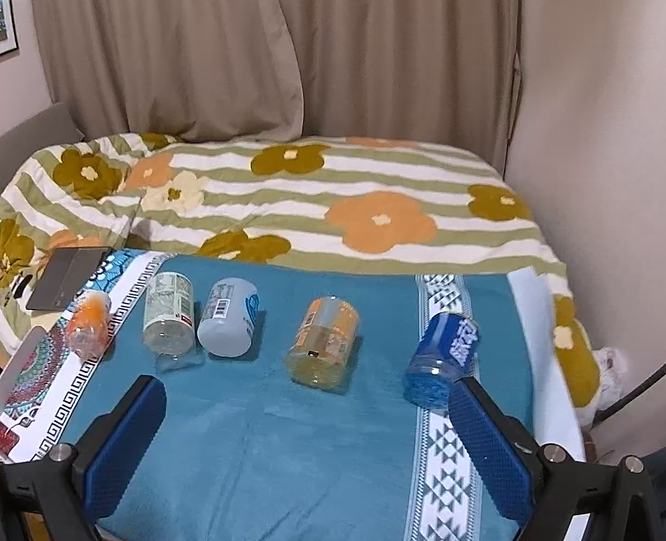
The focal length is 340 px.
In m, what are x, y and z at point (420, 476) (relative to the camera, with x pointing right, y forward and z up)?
(0.087, 0.267, -0.190)

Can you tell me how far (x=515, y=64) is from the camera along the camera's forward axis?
102.3 cm

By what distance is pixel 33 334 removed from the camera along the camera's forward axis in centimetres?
33.6

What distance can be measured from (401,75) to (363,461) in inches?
55.24

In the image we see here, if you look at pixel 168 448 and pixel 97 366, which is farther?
pixel 97 366

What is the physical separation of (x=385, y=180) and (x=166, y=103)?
111.4cm

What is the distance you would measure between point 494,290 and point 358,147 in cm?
90.3

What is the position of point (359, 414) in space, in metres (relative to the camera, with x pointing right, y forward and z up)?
(0.029, 0.319, -0.144)

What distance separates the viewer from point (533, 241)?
2.492 feet

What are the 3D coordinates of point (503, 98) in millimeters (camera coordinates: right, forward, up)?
(737, 1170, 733)

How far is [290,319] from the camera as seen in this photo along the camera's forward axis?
0.411m

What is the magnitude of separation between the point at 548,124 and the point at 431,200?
0.578 metres

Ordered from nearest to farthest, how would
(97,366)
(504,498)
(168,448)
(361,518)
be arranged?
(504,498) → (361,518) → (168,448) → (97,366)

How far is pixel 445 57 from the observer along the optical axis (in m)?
1.143

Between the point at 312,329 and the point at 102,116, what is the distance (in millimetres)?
1682

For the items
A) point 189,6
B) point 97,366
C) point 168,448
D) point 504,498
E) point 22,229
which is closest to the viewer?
point 504,498

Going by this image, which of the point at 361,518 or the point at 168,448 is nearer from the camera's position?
the point at 361,518

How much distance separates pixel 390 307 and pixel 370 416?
150 millimetres

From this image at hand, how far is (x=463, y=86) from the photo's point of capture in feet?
4.047

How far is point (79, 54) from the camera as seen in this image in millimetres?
1015

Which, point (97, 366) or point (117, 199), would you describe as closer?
point (97, 366)

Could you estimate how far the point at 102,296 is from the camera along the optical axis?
0.381 m

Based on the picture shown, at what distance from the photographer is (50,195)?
894 mm
